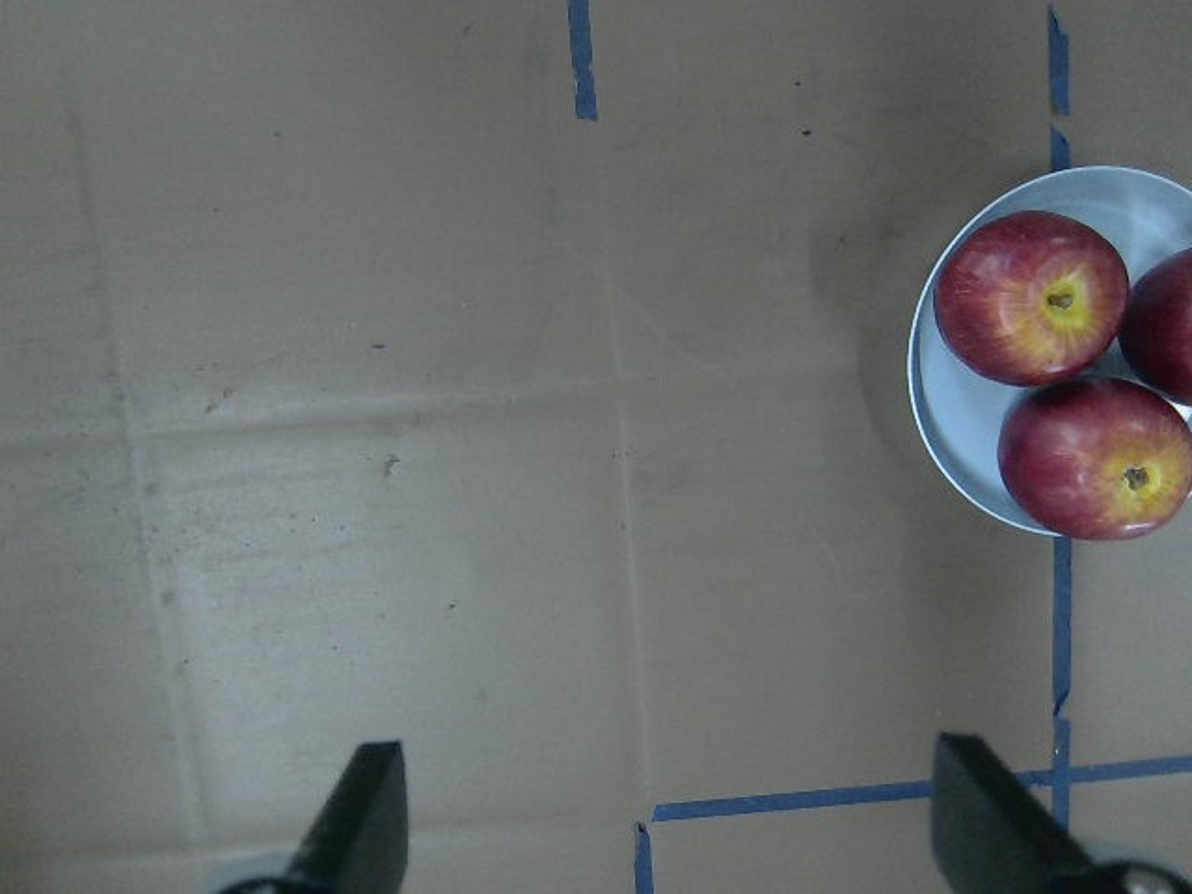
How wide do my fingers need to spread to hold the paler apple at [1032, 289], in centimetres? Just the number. 7.6
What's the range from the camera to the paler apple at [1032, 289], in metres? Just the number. 0.369
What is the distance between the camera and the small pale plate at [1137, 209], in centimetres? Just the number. 42.6
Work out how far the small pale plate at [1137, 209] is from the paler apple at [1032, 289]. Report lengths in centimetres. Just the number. 11.1
